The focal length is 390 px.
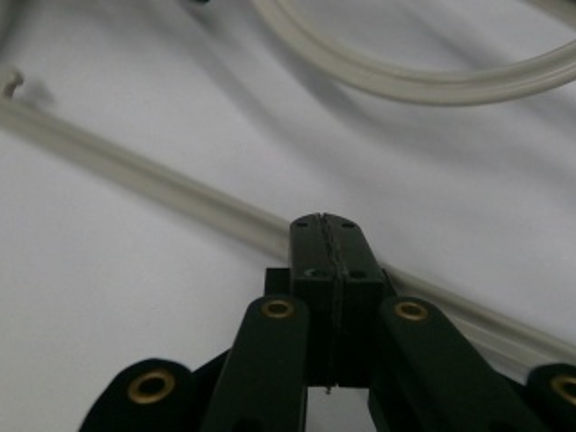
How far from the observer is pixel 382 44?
16.5 centimetres

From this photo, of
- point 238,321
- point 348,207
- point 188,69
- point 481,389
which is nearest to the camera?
point 481,389

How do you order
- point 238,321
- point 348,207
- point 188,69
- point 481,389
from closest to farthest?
point 481,389
point 238,321
point 348,207
point 188,69

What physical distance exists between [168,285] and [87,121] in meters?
0.07

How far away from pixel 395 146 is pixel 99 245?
108mm

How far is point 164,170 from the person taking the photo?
0.460 feet

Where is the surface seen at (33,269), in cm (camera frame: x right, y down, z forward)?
(-8.3, 1.7, 12.6)

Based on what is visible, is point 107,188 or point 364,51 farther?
point 364,51

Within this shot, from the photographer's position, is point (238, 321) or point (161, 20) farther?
point (161, 20)

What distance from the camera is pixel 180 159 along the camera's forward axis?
5.58 inches

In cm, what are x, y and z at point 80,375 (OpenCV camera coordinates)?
(-6.0, 4.6, 11.2)

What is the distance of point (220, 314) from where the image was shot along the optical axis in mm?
105

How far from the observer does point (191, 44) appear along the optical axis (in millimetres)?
164

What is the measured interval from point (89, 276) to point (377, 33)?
14.8 cm

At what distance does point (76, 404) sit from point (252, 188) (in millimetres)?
84

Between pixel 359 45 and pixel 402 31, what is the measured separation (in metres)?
0.02

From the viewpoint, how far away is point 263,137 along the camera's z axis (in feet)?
0.47

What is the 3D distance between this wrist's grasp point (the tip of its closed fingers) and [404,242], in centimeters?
3.6

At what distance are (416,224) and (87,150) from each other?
121 millimetres

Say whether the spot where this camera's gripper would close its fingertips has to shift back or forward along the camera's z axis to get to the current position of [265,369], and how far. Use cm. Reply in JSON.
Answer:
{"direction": "back", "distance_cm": 5.7}

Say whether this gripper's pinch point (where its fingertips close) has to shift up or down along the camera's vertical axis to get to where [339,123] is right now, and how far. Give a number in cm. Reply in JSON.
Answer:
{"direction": "up", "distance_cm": 4.1}

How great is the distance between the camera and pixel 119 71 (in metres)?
0.16

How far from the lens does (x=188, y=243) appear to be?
0.13 meters

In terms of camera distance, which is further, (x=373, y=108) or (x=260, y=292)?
(x=373, y=108)

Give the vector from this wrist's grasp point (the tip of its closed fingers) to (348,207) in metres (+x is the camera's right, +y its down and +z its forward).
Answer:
(0.014, -0.009, 0.022)

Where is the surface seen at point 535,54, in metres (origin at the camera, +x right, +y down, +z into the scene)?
(0.103, -0.067, 0.164)

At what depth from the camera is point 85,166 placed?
141mm
